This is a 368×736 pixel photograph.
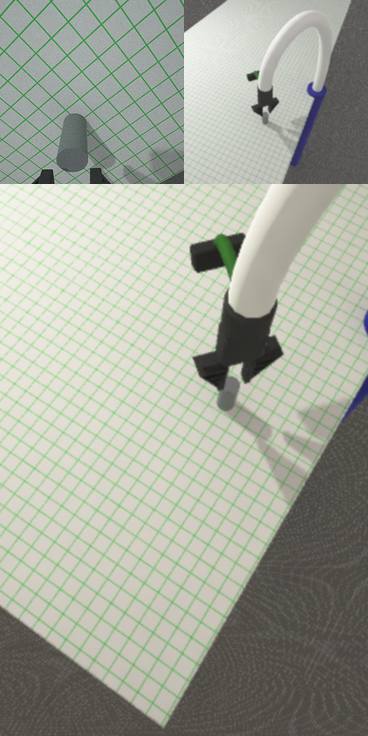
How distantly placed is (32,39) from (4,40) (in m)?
0.03

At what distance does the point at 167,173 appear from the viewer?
21.7 cm

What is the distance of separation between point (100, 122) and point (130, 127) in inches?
1.39

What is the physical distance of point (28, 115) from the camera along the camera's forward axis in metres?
0.17

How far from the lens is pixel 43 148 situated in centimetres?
19.0

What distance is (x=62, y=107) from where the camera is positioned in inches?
6.71

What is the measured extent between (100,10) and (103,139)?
0.14 m

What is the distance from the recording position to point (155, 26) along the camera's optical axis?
0.475 feet

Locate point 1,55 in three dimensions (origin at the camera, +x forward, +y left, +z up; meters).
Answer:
(0.146, 0.085, 0.034)

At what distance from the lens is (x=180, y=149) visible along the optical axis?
0.660 feet

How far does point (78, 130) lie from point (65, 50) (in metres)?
0.07

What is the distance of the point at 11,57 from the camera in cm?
14.7

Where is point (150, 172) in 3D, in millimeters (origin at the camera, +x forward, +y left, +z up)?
(214, -77, -106)

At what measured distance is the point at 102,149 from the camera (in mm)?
195

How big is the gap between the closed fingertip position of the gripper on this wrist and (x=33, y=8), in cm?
13.9

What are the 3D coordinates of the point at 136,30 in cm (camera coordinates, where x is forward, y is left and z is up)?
(14.5, -4.0, 5.6)

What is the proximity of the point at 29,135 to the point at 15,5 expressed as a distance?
0.438 feet

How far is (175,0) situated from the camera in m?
0.14

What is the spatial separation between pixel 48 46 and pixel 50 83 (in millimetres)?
37
